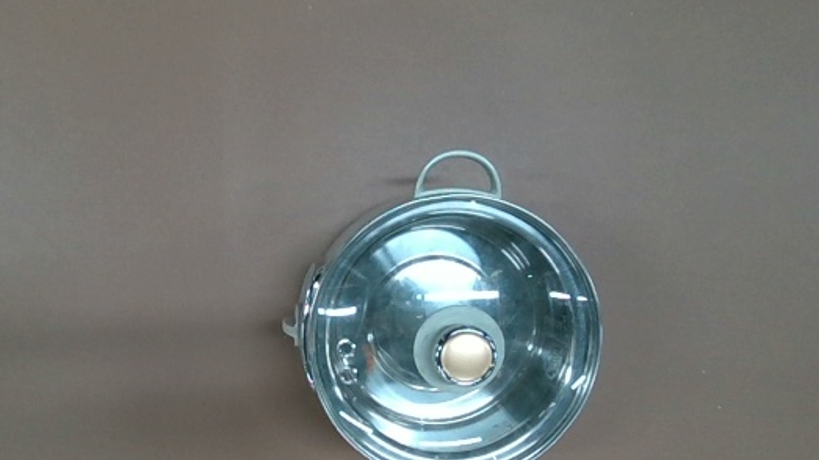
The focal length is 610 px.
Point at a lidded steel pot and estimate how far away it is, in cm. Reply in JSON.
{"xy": [453, 341], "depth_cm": 44.1}
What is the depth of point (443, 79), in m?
0.596
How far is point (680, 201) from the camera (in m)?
0.606
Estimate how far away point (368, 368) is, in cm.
54.3
